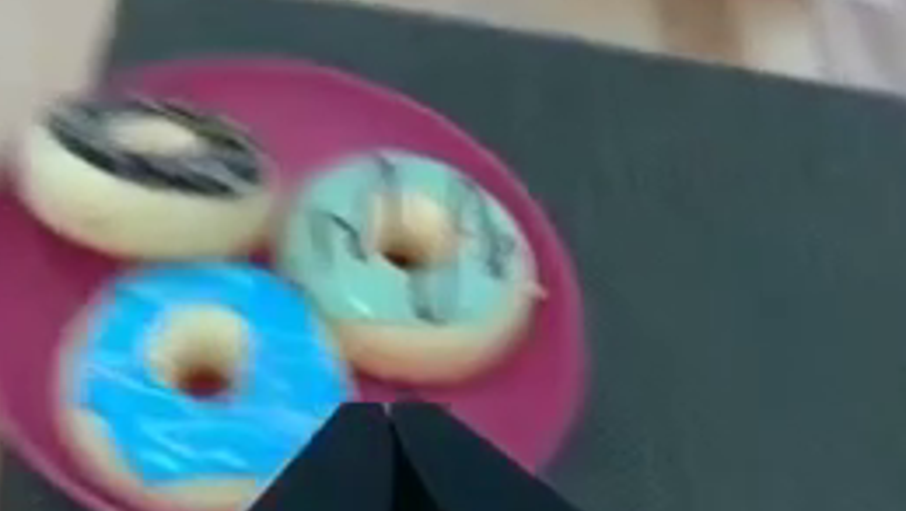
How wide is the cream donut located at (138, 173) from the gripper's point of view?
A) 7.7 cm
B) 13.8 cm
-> A) 7.7 cm
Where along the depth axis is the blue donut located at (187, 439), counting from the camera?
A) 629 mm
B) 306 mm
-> B) 306 mm
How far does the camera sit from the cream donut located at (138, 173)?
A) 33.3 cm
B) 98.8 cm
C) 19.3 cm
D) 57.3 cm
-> A) 33.3 cm
